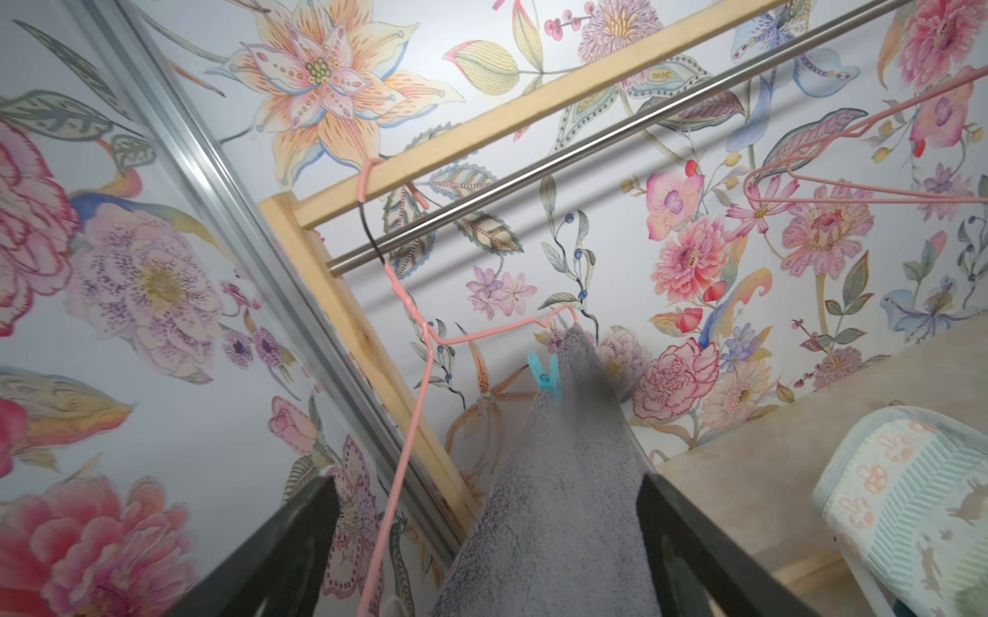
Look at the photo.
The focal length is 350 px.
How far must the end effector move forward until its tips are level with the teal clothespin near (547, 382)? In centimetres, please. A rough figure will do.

The teal clothespin near (547, 382) is 19 centimetres ahead.

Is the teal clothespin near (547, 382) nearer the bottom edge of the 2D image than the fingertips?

No.

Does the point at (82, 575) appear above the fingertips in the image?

No.

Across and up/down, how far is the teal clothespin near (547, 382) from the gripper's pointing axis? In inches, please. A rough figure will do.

Shift 2 inches to the right and 5 inches down.

